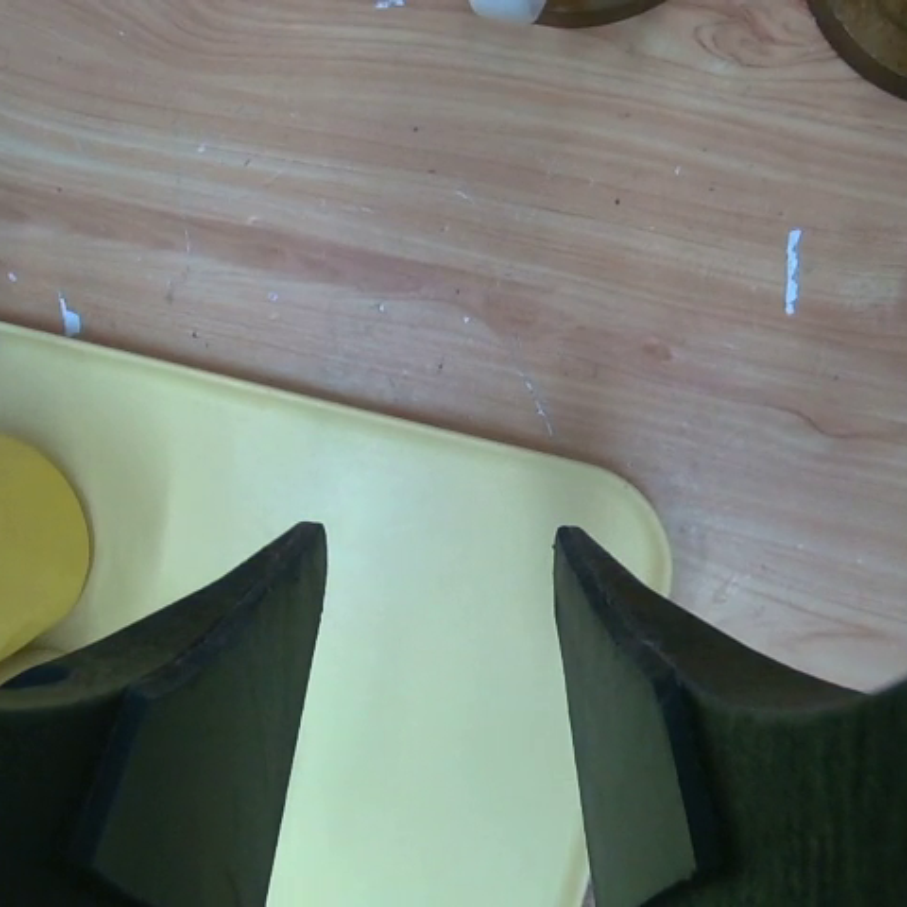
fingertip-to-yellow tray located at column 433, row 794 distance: 16.1 cm.
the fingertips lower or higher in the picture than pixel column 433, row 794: Higher.
